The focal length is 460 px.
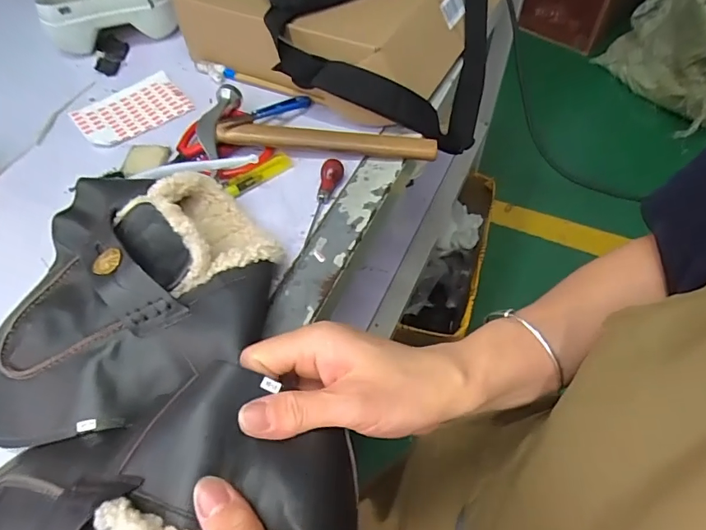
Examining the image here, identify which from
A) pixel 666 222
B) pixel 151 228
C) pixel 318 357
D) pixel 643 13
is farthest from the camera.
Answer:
pixel 643 13

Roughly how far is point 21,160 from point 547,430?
1.836 feet

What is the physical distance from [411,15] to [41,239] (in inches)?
17.41

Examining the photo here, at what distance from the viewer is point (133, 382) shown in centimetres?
30.6

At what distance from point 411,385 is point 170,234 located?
8.54 inches

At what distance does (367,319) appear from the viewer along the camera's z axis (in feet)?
2.696

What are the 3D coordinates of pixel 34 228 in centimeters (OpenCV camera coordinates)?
(-28.6, -3.3, 41.8)

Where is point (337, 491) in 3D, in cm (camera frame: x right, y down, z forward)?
(-0.7, 10.9, 22.2)

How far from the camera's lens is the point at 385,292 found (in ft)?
2.800

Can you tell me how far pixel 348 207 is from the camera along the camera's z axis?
0.432 m

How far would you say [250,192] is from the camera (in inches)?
17.57

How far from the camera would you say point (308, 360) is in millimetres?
246

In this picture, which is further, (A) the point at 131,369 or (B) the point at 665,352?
(A) the point at 131,369

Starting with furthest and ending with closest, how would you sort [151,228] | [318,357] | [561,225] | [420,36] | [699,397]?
1. [561,225]
2. [420,36]
3. [151,228]
4. [318,357]
5. [699,397]

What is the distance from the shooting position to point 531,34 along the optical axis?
1.826 metres

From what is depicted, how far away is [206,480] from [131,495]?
0.035 m

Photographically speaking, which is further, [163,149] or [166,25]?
[166,25]

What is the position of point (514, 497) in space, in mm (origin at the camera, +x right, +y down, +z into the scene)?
(97, 140, 279)

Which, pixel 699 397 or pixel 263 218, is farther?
pixel 263 218

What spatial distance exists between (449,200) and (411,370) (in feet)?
2.834

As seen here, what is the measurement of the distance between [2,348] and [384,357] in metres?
0.274

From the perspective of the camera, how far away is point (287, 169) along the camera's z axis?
1.556 feet

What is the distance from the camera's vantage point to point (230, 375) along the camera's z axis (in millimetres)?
241
